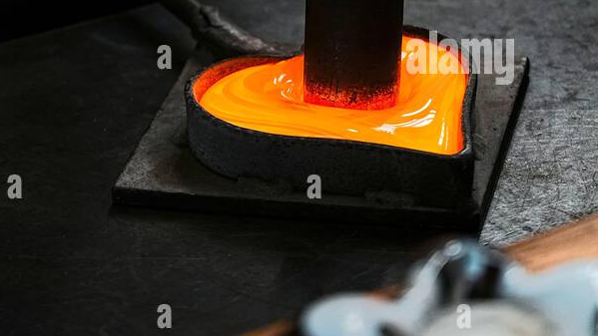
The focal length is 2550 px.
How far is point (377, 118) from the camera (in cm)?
72.7
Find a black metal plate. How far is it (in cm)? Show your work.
Location: (250, 194)
Edges: (117, 182), (500, 162)
Size in the image = √((500 - 117)² + (182 - 162)²) = 384 px
True size ≈ 10.8 cm
Depth = focal length · true size / size in the image = 2550 · 10.8 / 384 = 71.7 cm
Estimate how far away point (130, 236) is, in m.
0.706
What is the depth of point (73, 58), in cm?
81.0
